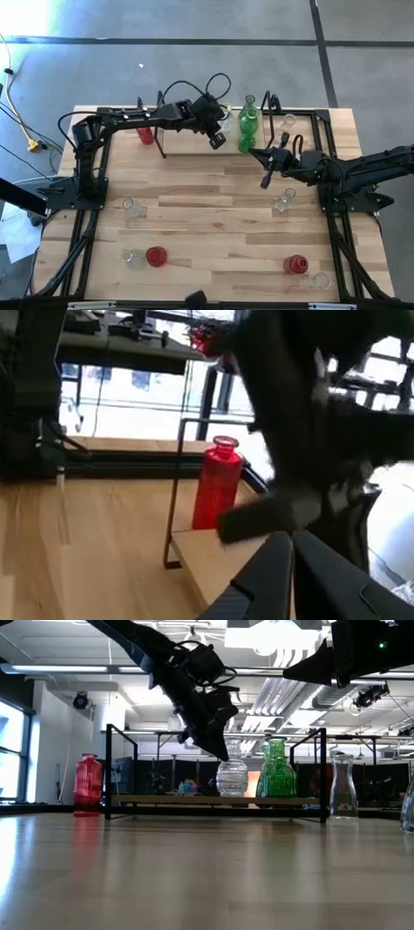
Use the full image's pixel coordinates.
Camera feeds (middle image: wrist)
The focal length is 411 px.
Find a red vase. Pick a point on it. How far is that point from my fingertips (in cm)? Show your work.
Where the fingertips would meet: pixel (293, 548), depth ≈ 10.9 cm
Red vase: pixel (218, 484), depth ≈ 53.9 cm
Ahead = object depth − fingertip depth = 53.9 − 10.9 = 43.0 cm
Right of the fingertips ≈ -5.7 cm
Down from the fingertips ≈ -1.0 cm
Distance = √(ahead² + right² + down²) = √(43.0² + (-5.7)² + (-1.0)²) = 43.4 cm
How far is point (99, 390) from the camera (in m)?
3.352
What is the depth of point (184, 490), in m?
0.674
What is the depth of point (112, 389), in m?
3.367
